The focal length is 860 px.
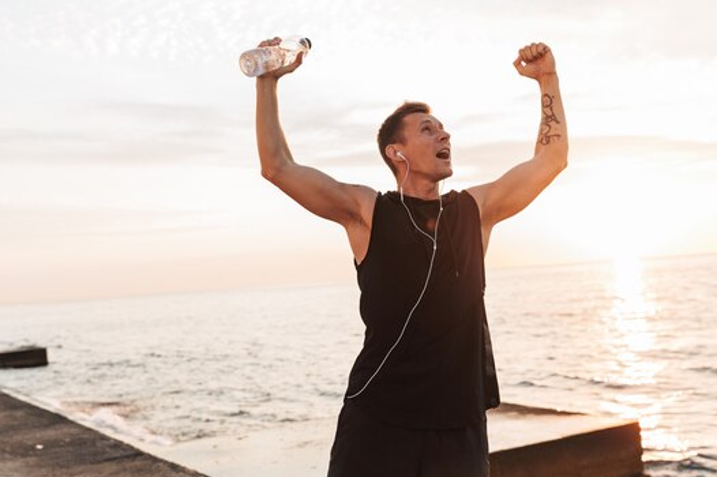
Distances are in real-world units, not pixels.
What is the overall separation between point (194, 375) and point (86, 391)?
4.61 meters

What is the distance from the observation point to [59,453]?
27.0 feet

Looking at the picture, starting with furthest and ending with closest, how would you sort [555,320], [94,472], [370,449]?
1. [555,320]
2. [94,472]
3. [370,449]

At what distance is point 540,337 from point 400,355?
35862mm

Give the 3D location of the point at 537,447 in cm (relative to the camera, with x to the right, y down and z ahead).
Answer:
(162, 189, 774)

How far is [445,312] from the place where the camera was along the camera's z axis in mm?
3063

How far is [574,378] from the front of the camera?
22.9m

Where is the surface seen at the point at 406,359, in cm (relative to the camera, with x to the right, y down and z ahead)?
(17, 43, 305)

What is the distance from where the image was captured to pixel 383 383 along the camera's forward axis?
307 centimetres

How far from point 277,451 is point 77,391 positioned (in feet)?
54.6

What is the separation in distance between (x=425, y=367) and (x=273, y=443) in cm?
583

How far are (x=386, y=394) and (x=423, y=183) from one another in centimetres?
81

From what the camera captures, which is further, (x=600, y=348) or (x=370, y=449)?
(x=600, y=348)

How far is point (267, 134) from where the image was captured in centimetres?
317

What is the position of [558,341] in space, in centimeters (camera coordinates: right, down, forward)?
(828, 427, 3550)

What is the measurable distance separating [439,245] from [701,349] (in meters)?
28.6

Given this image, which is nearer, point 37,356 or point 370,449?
point 370,449

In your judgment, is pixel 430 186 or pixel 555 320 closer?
pixel 430 186

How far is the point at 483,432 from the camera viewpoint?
126 inches

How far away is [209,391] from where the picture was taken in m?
22.5

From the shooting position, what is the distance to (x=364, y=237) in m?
3.14

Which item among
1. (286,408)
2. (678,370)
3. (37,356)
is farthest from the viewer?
(37,356)

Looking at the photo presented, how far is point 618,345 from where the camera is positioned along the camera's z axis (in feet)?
109
